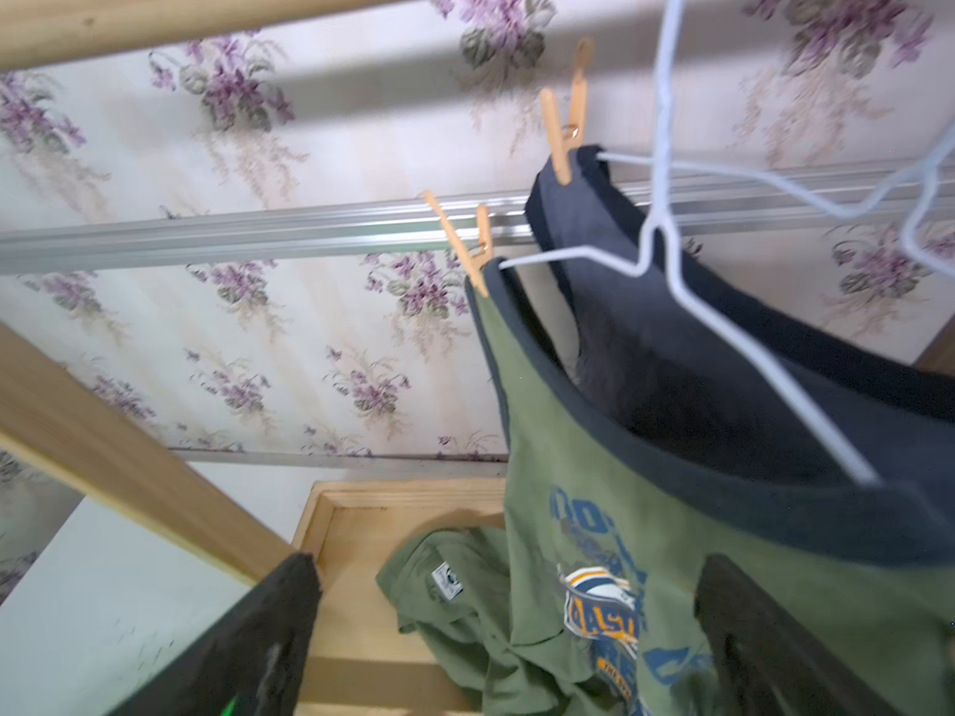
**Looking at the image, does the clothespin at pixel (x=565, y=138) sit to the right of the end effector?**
Yes

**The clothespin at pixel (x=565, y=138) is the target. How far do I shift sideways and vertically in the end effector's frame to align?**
Right 0.041 m, then up 0.075 m

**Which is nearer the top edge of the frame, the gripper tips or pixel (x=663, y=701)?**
The gripper tips

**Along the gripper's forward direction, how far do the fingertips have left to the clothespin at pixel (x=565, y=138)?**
0.247 m

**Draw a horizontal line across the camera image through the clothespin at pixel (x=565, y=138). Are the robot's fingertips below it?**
Yes

